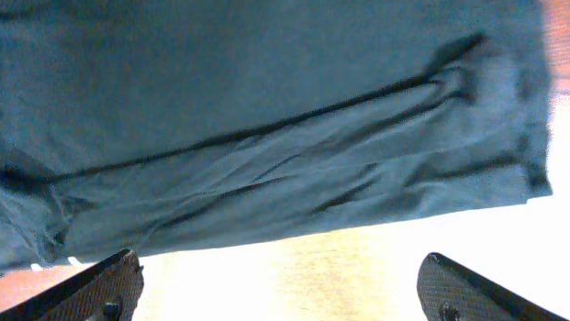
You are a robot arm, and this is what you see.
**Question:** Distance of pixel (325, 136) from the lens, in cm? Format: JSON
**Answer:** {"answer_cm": 26.7}

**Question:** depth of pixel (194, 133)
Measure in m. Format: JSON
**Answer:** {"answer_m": 0.302}

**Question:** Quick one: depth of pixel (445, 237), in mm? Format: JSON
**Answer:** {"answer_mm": 257}

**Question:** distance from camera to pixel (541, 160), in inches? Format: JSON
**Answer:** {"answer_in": 8.9}

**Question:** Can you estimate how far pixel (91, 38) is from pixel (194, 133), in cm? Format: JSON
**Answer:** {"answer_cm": 15.6}

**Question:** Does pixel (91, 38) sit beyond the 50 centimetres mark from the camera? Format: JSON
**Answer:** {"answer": false}

